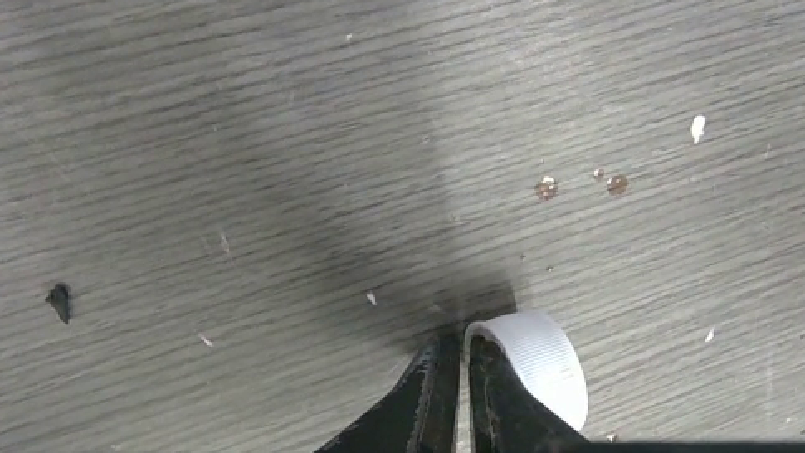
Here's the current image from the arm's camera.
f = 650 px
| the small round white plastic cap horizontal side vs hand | right |
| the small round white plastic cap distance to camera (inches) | 5.3 |
